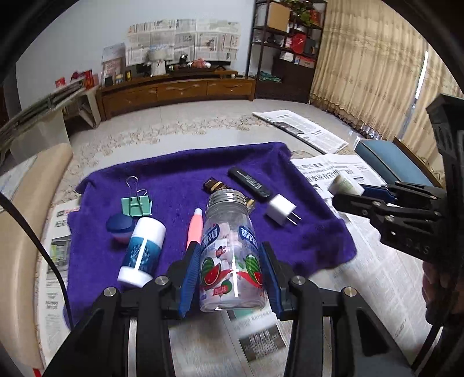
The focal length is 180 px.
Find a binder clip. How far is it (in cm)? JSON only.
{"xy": [137, 206], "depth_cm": 21.6}
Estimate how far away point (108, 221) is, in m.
0.171
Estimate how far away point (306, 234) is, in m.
0.216
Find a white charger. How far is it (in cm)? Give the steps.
Pixel: (281, 208)
Opposite edges: (276, 222), (291, 202)
Apparent size = √((291 - 276)² + (222 - 202)²) = 25 px
Physical size ≈ 3.2 cm
Distance from the camera = focal length · physical size / apparent size = 180 · 3.2 / 25 = 23.0 cm
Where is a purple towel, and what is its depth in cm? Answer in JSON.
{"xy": [319, 242], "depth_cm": 19.0}
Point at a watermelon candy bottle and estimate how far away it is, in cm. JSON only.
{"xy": [231, 278], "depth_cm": 8.3}
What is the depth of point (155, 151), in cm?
33.6
